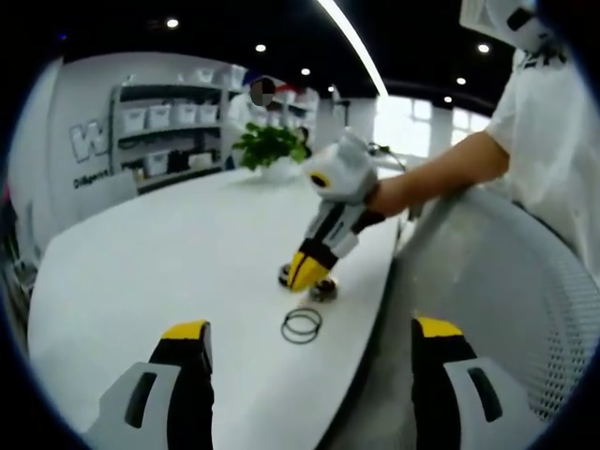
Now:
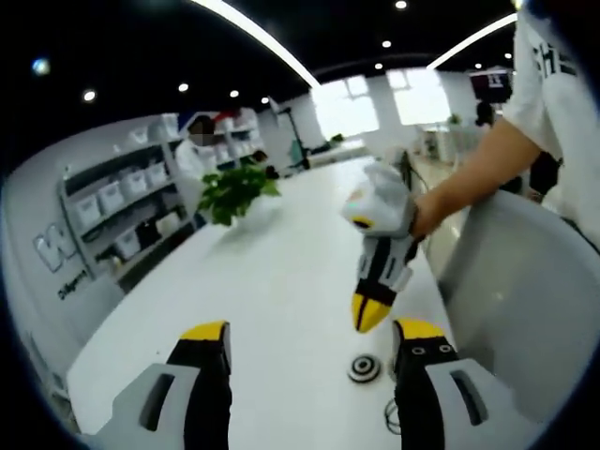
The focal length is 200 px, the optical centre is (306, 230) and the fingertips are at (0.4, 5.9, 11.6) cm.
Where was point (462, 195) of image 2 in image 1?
[432, 184]
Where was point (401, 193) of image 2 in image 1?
[364, 160]
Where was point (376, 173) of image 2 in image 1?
[345, 137]
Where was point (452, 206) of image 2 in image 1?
[420, 193]
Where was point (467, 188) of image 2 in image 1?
[437, 178]
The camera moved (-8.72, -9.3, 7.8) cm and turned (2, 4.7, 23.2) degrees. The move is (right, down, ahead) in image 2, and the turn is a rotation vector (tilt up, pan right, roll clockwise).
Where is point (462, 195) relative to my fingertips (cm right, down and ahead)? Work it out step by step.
Match in image 1: (432, 184)
Lens distortion: too large to triangulate
Depth by eye ≈ 21.1 cm
Right of the camera ≈ 21.5 cm
Down from the camera ≈ -4.9 cm
Offset = (right, down, depth) - fingertips = (21.5, -4.9, 21.1) - (0.4, 5.9, 11.6) = (21.1, -10.8, 9.5) cm
Is that point where the fingertips would close? no
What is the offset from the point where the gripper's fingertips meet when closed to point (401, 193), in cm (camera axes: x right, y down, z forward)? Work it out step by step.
Match in image 1: (364, 160)
Lens distortion: too large to triangulate
Depth by eye ≈ 19.6 cm
Right of the camera ≈ 10.3 cm
Down from the camera ≈ -4.0 cm
Offset = (right, down, depth) - fingertips = (10.3, -4.0, 19.6) - (0.4, 5.9, 11.6) = (9.9, -9.9, 8.0) cm
Is that point where the fingertips would close? no
